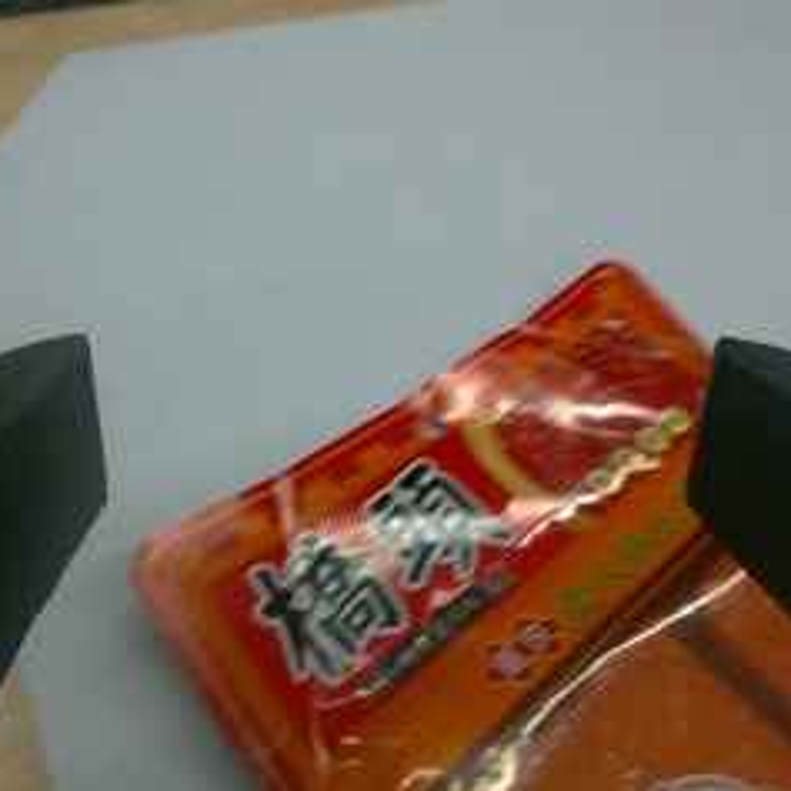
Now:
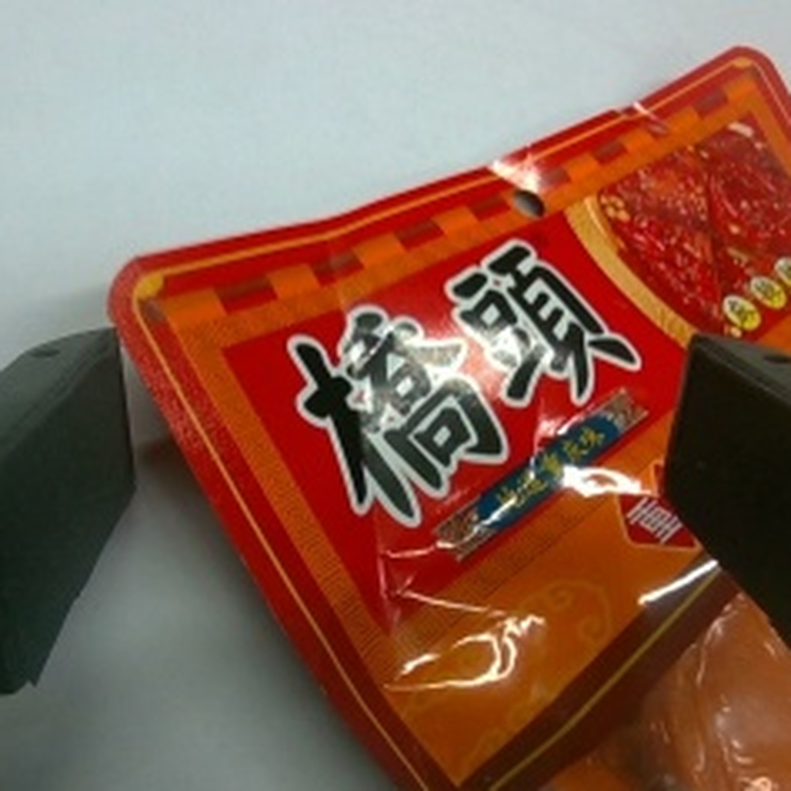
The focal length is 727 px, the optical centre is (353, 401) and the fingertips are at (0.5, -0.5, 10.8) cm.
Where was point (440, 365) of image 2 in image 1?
[358, 567]
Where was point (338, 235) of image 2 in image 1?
[286, 485]
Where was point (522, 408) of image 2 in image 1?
[418, 589]
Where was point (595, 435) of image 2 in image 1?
[474, 601]
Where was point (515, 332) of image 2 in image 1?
[415, 531]
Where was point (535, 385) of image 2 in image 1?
[429, 570]
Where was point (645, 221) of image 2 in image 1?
[527, 421]
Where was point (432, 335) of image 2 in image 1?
[352, 546]
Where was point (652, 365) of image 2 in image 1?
[524, 539]
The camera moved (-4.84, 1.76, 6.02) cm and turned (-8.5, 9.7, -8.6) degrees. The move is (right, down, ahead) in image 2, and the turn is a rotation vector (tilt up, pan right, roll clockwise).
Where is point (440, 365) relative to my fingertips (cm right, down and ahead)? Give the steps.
Same point in image 1: (358, 567)
Lens distortion: small
With the camera's turn undone = (358, 567) rotated by (8.5, -9.7, 8.6) degrees = (219, 448)
Disparity in x = 219 − 440 = -221 px
Pixels from centre = 219 − 353 = -134 px
Depth = (focal length × move right − pixels from centre × move ahead) / disparity = (727 × (-4.84) − (-134) × 6.02) / (-221) = (-3518.68 − (-806.68)) / (-221) = -2712 / (-221) = 12.3 cm
Right of the camera = (x − centre x) × depth / focal length = (440 − 353) × 12.3 / 727 = 1.5 cm
Down from the camera = (y − centre y) × depth / focal length = (365 − 401) × 12.3 / 727 = -0.6 cm
Offset = (right, down, depth) − fingertips = (1.5, -0.6, 12.3) − (0.5, -0.5, 10.8) = (1.0, -0.1, 1.5) cm
Between the fingers? no
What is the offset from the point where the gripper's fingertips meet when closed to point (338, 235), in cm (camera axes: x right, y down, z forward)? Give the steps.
Same point in image 1: (286, 485)
Lens distortion: small
With the camera's turn undone = (286, 485) rotated by (8.5, -9.7, 8.6) degrees = (156, 357)
Disparity in x = 156 − 338 = -182 px
Pixels from centre = 156 − 353 = -197 px
Depth = (focal length × move right − pixels from centre × move ahead) / disparity = (727 × (-4.84) − (-197) × 6.02) / (-182) = (-3518.68 − (-1185.94)) / (-182) = -2332.74 / (-182) = 12.8 cm
Right of the camera = (x − centre x) × depth / focal length = (338 − 353) × 12.8 / 727 = -0.3 cm
Down from the camera = (y − centre y) × depth / focal length = (235 − 401) × 12.8 / 727 = -2.9 cm
Offset = (right, down, depth) − fingertips = (-0.3, -2.9, 12.8) − (0.5, -0.5, 10.8) = (-0.8, -2.4, 2.0) cm
Between the fingers? no
